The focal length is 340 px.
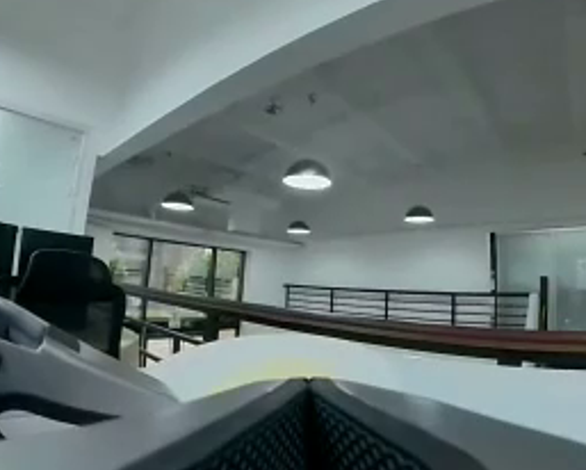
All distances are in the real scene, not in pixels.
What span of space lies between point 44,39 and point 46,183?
1425mm

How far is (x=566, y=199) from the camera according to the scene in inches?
168.99

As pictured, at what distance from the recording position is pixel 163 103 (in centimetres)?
231.8

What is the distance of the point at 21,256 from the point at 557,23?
13.561 ft

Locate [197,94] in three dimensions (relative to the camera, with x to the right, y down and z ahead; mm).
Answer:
(-586, -842, 1961)

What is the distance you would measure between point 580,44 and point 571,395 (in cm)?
375.5

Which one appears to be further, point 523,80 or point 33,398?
point 523,80

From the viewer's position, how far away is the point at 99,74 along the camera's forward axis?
10.026 feet

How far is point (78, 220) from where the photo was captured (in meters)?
2.961

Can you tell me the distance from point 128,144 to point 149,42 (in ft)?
3.388

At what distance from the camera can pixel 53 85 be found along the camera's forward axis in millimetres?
2790

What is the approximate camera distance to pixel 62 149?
2.884m

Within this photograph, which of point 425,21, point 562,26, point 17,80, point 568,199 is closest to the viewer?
point 425,21

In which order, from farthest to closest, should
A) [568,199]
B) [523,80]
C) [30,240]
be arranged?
[568,199]
[523,80]
[30,240]

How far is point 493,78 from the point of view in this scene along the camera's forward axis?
10.348 ft

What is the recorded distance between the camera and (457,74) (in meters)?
3.197

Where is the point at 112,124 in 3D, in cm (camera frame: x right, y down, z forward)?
(-177.6, -106.8, 309.9)

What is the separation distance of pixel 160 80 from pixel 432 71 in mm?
2663

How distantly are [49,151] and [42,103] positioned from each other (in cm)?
45.8

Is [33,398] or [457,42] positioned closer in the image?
[33,398]

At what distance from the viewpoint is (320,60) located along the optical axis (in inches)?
59.86

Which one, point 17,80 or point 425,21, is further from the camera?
point 17,80

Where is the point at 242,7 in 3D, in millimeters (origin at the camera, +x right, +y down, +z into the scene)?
(-318, -1365, 1841)
